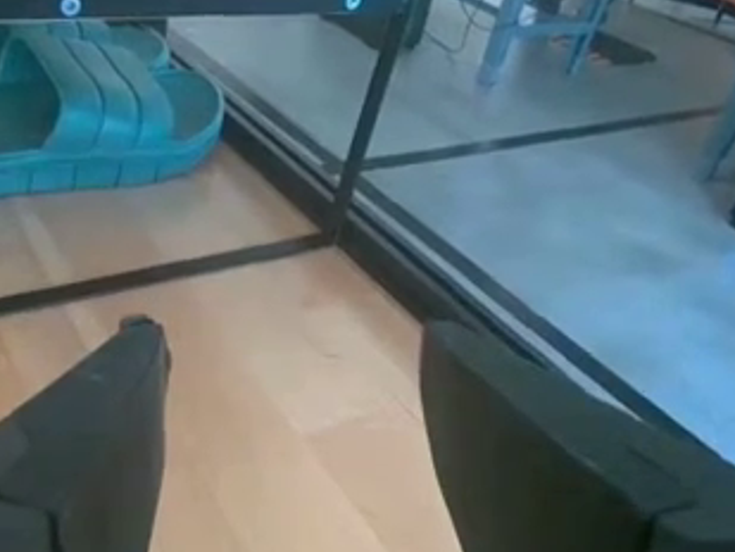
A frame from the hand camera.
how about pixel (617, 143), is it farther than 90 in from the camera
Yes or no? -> yes
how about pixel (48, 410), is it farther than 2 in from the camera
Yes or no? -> yes
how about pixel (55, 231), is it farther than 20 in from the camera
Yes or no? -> no
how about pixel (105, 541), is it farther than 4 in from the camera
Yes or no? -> no
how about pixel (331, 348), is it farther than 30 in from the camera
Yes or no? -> no
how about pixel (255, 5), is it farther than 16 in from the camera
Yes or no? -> no
